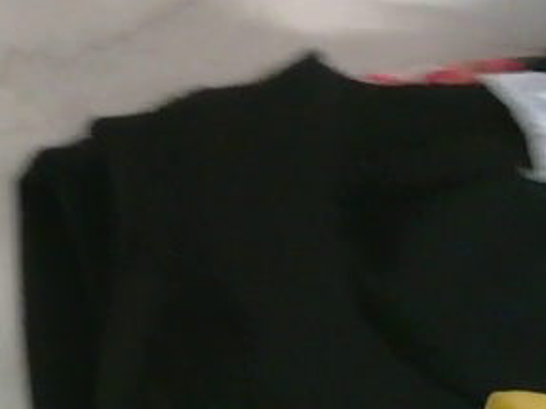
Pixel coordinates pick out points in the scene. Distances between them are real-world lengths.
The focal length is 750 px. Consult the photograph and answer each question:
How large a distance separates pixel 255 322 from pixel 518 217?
0.06 m

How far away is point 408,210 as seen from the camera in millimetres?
160

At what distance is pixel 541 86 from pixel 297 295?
82mm

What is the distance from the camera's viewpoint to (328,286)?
0.476 ft

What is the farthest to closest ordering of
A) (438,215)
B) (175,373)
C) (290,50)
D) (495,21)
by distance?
(495,21)
(290,50)
(438,215)
(175,373)

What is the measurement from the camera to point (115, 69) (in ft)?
0.58

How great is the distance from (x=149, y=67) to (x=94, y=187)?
0.04m

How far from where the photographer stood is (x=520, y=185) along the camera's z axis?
0.552ft

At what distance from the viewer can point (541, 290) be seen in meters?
0.16

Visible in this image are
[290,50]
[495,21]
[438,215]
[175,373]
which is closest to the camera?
[175,373]

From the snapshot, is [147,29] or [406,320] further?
[147,29]

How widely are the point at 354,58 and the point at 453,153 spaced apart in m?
0.05

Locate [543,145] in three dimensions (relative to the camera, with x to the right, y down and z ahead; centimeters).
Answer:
(5.8, -1.3, 17.4)

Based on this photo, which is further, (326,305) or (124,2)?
(124,2)

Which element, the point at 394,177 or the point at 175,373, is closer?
the point at 175,373

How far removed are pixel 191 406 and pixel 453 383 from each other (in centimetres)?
5.1

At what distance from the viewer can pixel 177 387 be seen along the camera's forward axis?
13.6 cm

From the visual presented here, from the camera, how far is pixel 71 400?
0.532 feet

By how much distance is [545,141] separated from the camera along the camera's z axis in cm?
17.4

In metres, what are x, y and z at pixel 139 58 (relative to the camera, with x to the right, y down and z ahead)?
(-0.033, -0.036, 0.179)

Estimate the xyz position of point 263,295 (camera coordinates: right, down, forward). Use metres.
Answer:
(-0.002, 0.017, 0.140)

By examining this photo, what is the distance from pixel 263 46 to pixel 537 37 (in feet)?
0.30

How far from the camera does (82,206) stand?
157 mm
